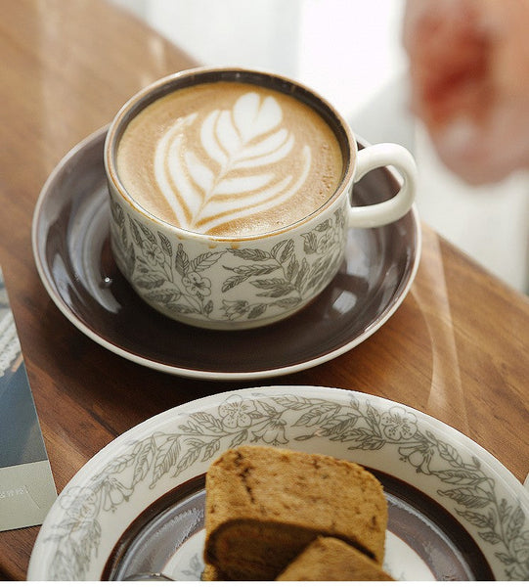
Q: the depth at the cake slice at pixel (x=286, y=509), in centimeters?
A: 38.5 cm
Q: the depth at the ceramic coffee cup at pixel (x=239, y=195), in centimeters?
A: 46.2 cm
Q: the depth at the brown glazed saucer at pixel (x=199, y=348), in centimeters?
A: 45.9 cm
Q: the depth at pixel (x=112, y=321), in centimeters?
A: 46.6 cm
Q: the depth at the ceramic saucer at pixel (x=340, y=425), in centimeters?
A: 41.8 cm
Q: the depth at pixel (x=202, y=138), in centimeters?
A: 48.4 cm
